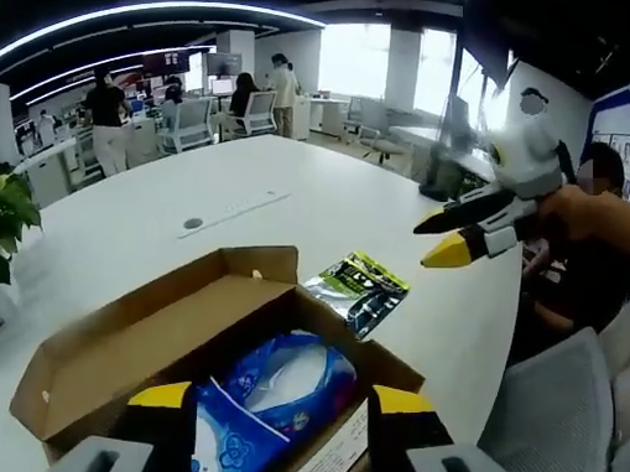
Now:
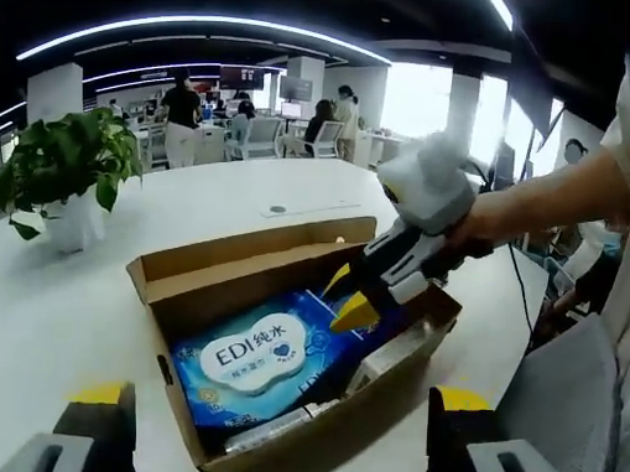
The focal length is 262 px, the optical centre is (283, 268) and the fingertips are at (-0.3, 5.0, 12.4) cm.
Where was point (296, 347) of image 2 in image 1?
[207, 462]
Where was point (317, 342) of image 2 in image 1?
[232, 451]
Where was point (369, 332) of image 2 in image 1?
[296, 429]
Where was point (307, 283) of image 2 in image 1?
[211, 366]
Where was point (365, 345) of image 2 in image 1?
[292, 449]
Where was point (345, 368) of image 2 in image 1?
out of view
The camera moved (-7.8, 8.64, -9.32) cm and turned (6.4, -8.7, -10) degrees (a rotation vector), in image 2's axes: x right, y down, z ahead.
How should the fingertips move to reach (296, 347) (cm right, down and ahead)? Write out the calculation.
Match in image 1: (207, 462)
Lens distortion: too large to triangulate
Depth by eye ≈ 24.6 cm
Right of the camera ≈ 1.2 cm
Down from the camera ≈ 7.6 cm
Offset = (right, down, depth) - fingertips = (1.2, 7.6, 24.6) - (-0.3, 5.0, 12.4) = (1.5, 2.6, 12.2) cm
Between the fingers? no
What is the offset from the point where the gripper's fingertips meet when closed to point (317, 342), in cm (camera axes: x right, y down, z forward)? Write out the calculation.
Match in image 1: (232, 451)
Lens distortion: too large to triangulate
Depth by eye ≈ 25.2 cm
Right of the camera ≈ 3.4 cm
Down from the camera ≈ 7.4 cm
Offset = (right, down, depth) - fingertips = (3.4, 7.4, 25.2) - (-0.3, 5.0, 12.4) = (3.7, 2.4, 12.8) cm
Between the fingers? no
